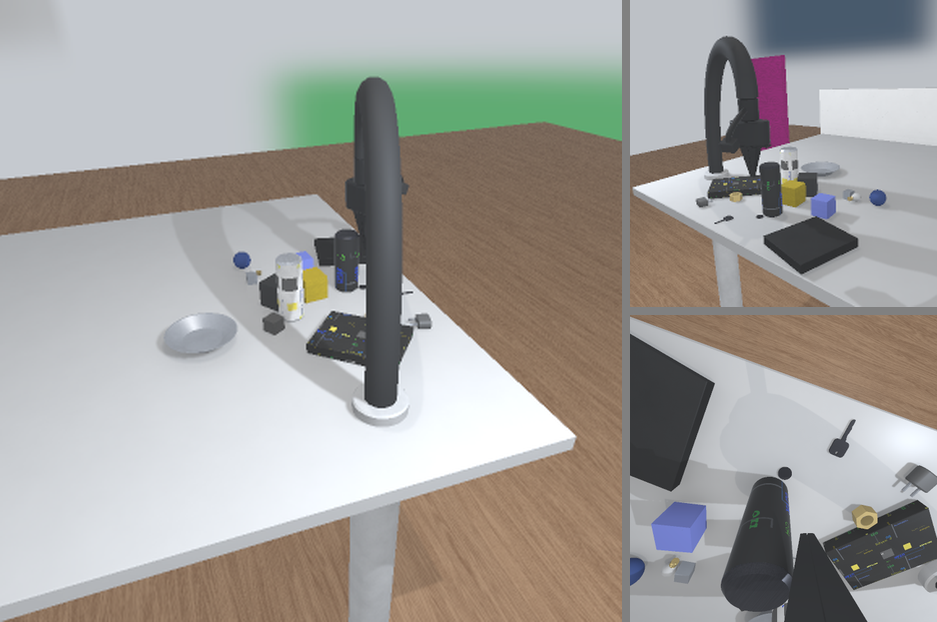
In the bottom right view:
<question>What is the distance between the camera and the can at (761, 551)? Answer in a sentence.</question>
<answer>The can at (761, 551) sits 0.110 metres from the camera.</answer>
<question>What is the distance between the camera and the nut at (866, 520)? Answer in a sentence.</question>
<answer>The nut at (866, 520) sits 0.248 metres from the camera.</answer>
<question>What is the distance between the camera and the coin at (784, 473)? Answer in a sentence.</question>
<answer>The coin at (784, 473) sits 0.218 metres from the camera.</answer>
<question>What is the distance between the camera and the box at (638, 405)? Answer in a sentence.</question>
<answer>The box at (638, 405) sits 0.164 metres from the camera.</answer>
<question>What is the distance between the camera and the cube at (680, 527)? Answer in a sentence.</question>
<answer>The cube at (680, 527) sits 0.198 metres from the camera.</answer>
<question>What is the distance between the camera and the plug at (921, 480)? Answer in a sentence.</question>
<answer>The plug at (921, 480) sits 0.206 metres from the camera.</answer>
